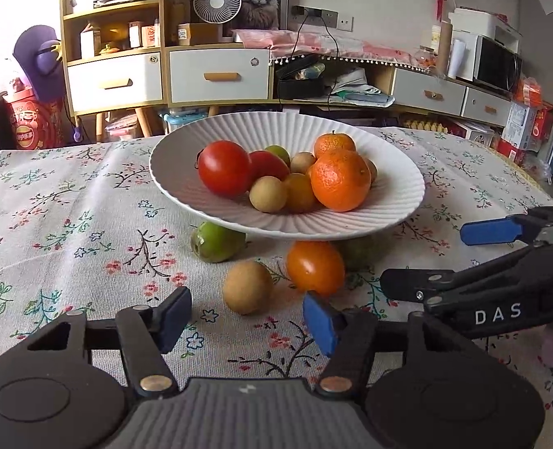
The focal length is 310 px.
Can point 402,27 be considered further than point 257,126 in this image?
Yes

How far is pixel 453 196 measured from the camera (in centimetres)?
27.7

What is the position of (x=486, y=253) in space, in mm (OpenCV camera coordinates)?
(174, 24, 208)

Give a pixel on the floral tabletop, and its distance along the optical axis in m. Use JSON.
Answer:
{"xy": [51, 231], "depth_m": 0.188}

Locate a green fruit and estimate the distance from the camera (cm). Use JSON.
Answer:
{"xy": [217, 242], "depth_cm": 17.6}

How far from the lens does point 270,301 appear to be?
165 mm

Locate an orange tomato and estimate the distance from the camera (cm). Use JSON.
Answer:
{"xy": [316, 268], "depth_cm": 16.0}

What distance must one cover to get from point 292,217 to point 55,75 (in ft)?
3.948

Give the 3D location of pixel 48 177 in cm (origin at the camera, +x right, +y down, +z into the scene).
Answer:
(-24.2, -5.2, 25.7)

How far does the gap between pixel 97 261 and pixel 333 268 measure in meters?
0.145

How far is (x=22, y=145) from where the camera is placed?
2.978ft

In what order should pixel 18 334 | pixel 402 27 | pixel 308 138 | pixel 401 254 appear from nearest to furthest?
1. pixel 18 334
2. pixel 401 254
3. pixel 308 138
4. pixel 402 27

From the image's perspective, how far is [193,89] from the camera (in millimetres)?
992

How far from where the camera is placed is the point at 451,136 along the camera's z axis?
17.57 inches

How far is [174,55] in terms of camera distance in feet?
2.937

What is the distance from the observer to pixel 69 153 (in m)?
0.303

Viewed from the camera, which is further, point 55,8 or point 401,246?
point 55,8

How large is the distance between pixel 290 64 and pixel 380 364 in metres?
1.092

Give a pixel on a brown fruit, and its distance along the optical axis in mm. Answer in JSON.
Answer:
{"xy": [248, 287], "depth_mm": 149}

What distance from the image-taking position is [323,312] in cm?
10.9

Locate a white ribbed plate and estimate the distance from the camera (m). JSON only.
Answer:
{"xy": [400, 190], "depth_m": 0.209}

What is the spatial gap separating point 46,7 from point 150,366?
59.96 inches
